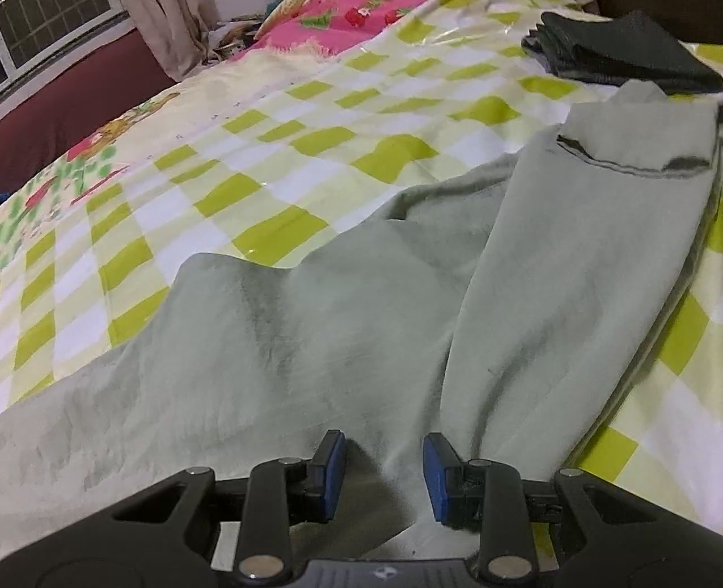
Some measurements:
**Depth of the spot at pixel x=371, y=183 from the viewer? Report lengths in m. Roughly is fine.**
0.31

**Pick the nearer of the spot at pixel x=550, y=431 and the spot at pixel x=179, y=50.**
spot at pixel x=550, y=431

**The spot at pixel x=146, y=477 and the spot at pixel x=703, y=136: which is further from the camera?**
spot at pixel x=703, y=136

